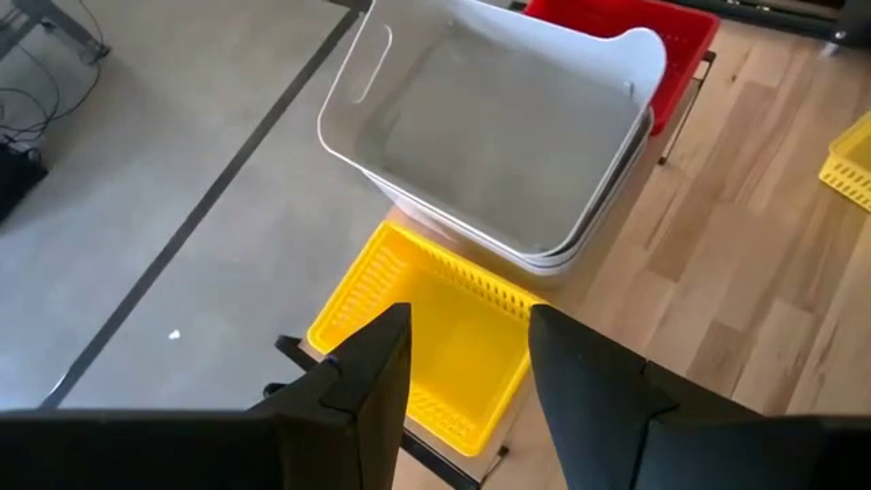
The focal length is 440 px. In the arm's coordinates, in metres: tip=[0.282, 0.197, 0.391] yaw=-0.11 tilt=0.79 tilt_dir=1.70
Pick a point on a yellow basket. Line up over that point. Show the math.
Yellow basket: at (470, 306)
Spot straight below the gripper: (541, 415)
Offset right in the image: about -0.047 m
Offset up in the image: about 0.080 m
Image right, in the arm's axes = (cos(yaw), sin(yaw)) = (cos(-0.11), sin(-0.11)) = (0.994, -0.110)
Image up, in the arm's axes = (-sin(yaw), cos(yaw)) = (0.110, 0.994)
Move = offset right * image right + offset up * image up = -0.047 * (0.994, -0.110) + 0.080 * (0.110, 0.994) = (-0.038, 0.085) m
Target = tip + move = (0.282, 0.197) + (-0.038, 0.085) = (0.244, 0.282) m
Distance to move = sqrt((-0.038)^2 + 0.085^2) = 0.093 m
Lined up to begin with (within 0.02 m)? 0.093 >= 0.02, so no
